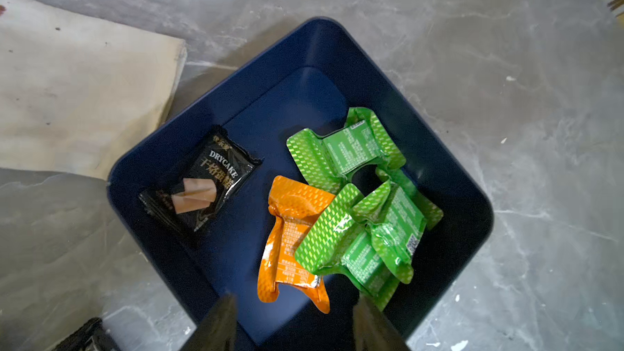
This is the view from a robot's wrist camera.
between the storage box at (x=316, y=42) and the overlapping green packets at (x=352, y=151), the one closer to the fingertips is the overlapping green packets.
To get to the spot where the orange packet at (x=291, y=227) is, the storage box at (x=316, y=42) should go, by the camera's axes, 0.021 metres left, 0.138 metres down and 0.012 metres back.
